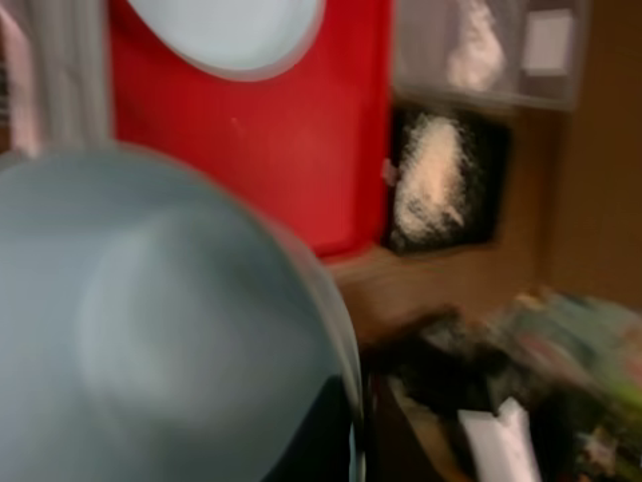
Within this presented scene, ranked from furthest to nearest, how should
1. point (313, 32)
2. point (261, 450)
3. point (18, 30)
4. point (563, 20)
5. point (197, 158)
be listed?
point (563, 20) → point (313, 32) → point (197, 158) → point (18, 30) → point (261, 450)

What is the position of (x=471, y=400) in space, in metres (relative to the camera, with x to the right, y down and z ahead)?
(0.175, 0.186, 0.489)

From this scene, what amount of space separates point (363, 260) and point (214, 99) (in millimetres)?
250

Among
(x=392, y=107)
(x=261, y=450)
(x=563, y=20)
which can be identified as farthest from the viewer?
(x=563, y=20)

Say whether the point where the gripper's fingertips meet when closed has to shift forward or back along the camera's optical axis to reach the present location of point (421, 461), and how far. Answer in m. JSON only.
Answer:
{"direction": "back", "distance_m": 0.037}

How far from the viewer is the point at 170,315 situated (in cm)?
13.7

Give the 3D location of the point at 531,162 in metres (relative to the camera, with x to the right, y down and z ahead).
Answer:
(0.392, -0.146, 0.775)

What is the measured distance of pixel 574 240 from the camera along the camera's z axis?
89.0 centimetres

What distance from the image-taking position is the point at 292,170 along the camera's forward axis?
1.408 feet

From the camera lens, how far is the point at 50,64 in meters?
0.258

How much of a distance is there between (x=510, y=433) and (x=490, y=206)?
13.33 inches

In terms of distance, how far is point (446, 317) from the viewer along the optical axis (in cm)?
66.9

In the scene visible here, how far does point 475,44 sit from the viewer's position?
53.5 cm

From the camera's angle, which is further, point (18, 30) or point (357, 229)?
point (357, 229)

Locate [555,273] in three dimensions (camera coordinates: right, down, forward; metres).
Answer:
(0.526, 0.073, 0.928)

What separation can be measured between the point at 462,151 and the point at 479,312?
0.295 m

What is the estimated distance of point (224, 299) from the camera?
136 millimetres

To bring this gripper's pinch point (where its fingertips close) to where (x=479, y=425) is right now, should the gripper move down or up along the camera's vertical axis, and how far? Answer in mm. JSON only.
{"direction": "down", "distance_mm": 180}

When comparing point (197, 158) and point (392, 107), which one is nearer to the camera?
point (197, 158)

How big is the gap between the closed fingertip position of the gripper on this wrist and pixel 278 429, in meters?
0.044

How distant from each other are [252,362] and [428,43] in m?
0.501

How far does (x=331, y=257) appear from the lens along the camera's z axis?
1.576ft

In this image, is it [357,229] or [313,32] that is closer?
[313,32]

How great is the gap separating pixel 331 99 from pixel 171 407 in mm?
370

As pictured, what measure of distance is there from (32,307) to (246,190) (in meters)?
0.280

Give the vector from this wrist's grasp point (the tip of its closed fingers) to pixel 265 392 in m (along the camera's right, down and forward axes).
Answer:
(-0.024, 0.011, 0.036)

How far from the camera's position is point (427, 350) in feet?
1.911
